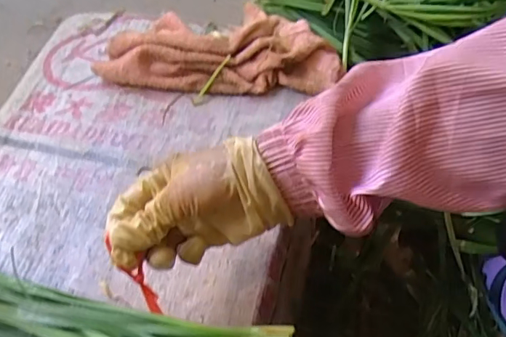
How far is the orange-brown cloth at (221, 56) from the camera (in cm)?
51.5
